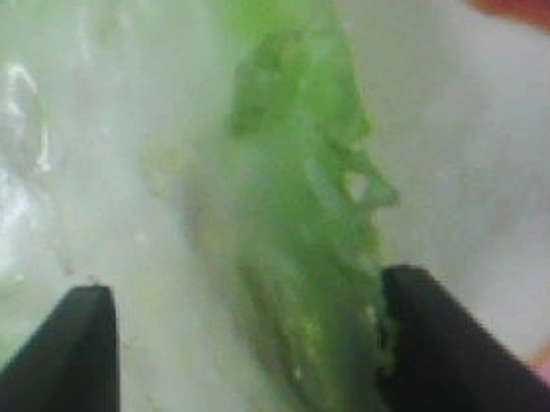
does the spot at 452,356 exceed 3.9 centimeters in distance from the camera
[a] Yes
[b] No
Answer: [a] Yes
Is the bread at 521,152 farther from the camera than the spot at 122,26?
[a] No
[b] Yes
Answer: [b] Yes
